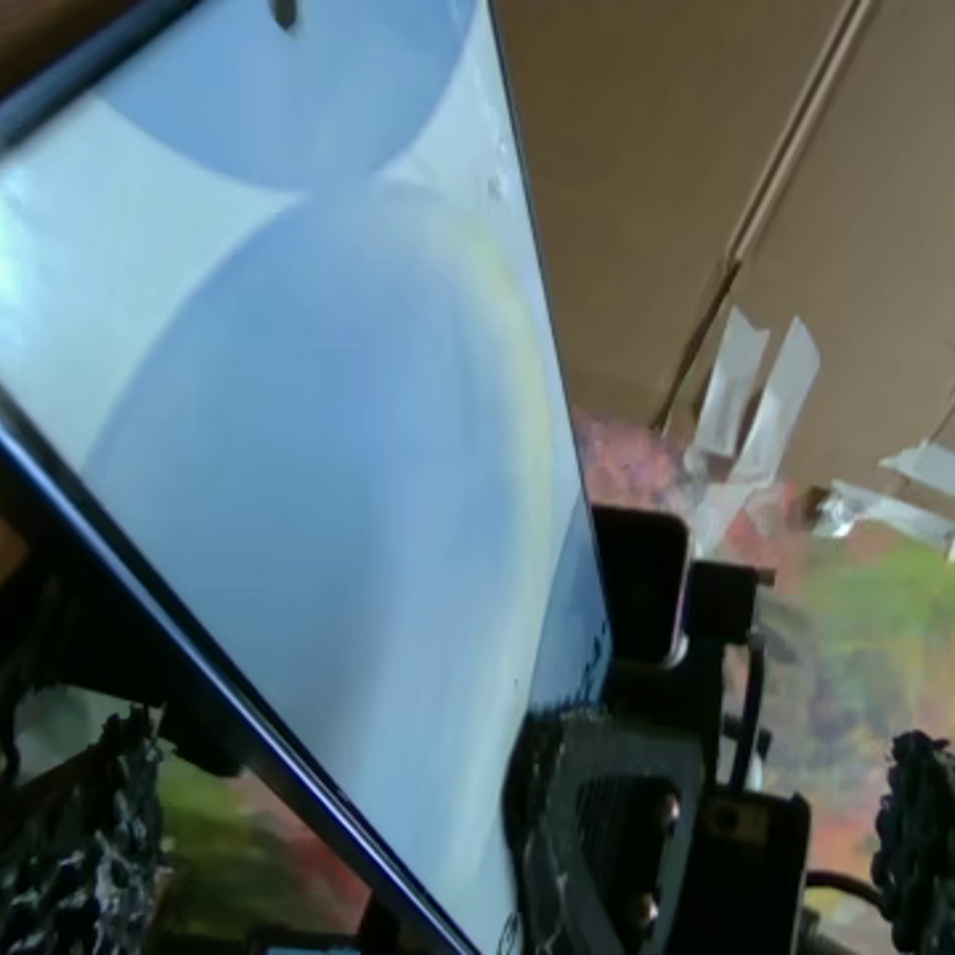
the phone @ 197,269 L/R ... Left
